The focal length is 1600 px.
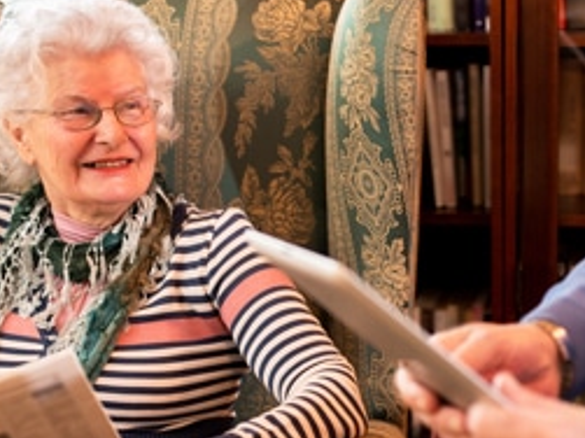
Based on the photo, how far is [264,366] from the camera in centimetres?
163

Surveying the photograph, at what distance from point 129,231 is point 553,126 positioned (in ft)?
2.74

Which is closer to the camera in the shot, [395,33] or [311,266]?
[311,266]

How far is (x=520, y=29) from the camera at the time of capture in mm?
2316

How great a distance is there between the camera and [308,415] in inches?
61.0

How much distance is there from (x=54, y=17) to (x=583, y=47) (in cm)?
90

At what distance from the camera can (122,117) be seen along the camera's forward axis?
1.74 meters

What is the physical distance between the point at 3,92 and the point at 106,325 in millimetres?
305

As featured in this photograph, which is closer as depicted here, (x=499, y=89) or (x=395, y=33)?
(x=395, y=33)

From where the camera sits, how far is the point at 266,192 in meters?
1.95

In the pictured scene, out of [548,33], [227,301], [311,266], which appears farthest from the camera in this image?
[548,33]

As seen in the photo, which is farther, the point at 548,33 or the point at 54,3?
the point at 548,33

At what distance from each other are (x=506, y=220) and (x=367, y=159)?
57cm

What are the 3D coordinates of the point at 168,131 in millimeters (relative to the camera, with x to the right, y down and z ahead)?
(-144, -102, 1863)

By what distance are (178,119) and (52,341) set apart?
379mm

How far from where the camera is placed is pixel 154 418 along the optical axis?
1684 mm

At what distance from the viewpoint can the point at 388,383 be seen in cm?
183

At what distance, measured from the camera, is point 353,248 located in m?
1.86

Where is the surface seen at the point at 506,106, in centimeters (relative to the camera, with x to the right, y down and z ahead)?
(31, -16, 232)

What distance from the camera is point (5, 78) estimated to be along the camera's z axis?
5.86 ft

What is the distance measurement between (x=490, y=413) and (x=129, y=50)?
843 millimetres

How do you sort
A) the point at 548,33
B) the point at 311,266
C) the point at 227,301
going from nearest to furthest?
the point at 311,266, the point at 227,301, the point at 548,33

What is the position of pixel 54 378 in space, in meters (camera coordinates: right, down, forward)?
(-0.19, 0.13, 1.29)
